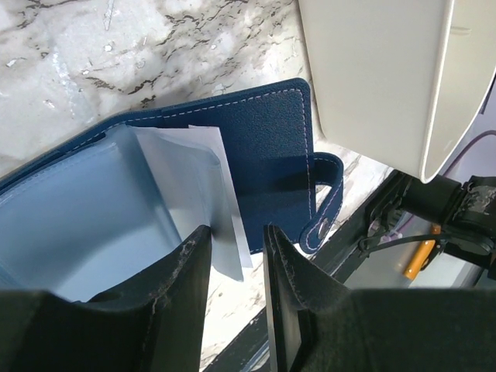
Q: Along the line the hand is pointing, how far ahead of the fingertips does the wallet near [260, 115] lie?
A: about 2.5 cm
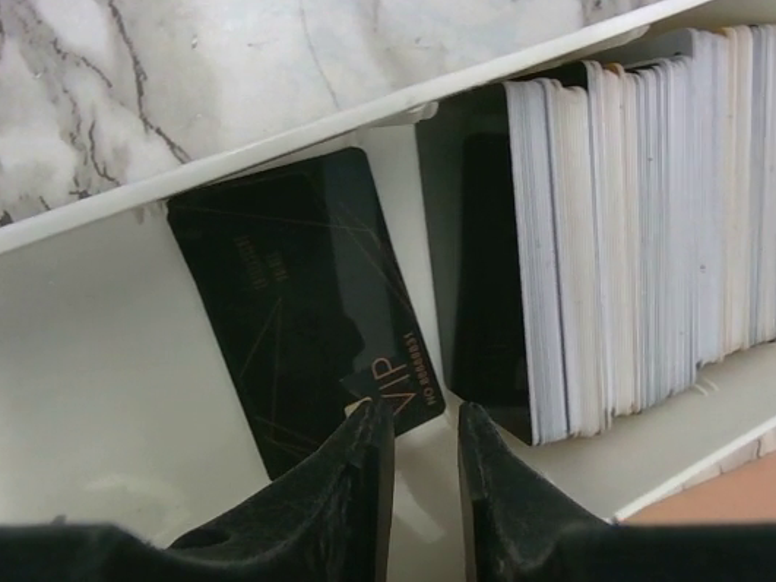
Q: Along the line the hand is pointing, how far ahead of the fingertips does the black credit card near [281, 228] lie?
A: about 5.1 cm
